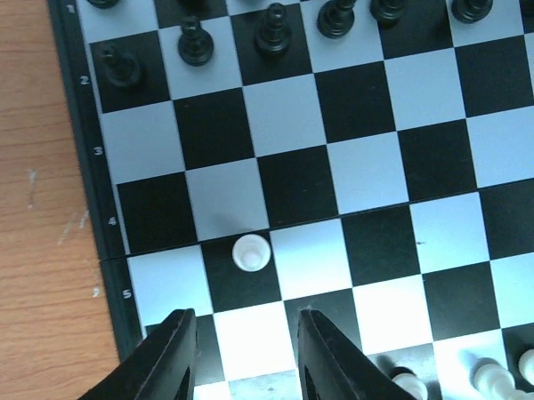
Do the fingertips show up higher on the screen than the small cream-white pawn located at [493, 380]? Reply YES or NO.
YES.
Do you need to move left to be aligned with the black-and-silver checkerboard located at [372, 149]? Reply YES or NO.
NO.
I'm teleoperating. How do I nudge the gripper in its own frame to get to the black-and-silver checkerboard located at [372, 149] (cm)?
It's 5.4 centimeters right, 2.9 centimeters up and 7.8 centimeters forward.
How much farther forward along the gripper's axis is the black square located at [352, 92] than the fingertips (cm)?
8.7 centimeters or so.
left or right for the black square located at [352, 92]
My answer: right.
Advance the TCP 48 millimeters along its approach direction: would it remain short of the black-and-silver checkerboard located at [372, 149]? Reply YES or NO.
YES.
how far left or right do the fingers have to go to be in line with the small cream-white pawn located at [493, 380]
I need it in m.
From here, 0.107 meters right.
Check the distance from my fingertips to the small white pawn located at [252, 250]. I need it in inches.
Looks like 2.1 inches.
